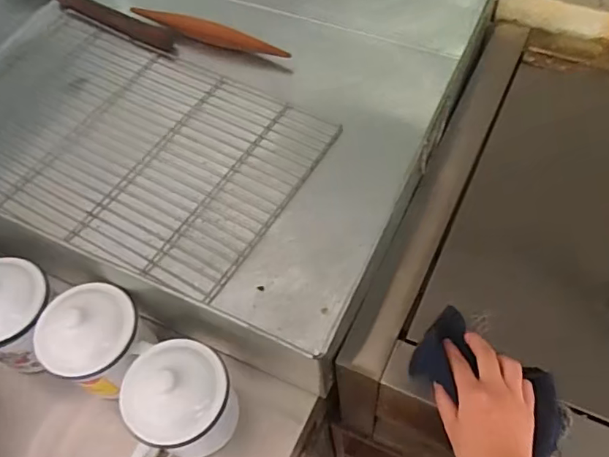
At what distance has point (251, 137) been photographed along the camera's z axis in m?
0.84

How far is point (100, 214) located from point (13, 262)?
0.634ft

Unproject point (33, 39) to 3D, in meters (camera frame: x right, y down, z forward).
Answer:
(-0.512, -0.356, 1.042)

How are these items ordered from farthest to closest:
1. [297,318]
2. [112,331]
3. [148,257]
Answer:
1. [148,257]
2. [297,318]
3. [112,331]

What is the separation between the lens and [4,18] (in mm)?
1034

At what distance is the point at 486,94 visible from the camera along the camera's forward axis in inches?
30.62

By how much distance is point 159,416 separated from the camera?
51.0 centimetres

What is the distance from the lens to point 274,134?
839mm

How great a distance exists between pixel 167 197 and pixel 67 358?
0.31 meters

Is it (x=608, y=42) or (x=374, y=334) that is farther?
(x=608, y=42)

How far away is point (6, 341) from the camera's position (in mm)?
578

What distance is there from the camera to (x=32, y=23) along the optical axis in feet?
3.45

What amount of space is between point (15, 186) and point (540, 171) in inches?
29.77

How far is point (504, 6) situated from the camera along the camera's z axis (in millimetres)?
805

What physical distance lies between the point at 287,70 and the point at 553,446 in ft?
2.32

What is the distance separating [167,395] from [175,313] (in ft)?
0.54

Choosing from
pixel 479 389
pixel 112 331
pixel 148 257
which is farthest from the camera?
pixel 148 257

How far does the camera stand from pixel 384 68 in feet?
3.01

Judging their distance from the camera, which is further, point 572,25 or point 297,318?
point 572,25

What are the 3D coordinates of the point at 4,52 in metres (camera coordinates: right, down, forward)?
(-0.557, -0.327, 1.028)

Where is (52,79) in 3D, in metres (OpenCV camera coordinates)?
(-0.445, -0.263, 0.971)

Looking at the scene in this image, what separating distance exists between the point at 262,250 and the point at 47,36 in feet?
2.13
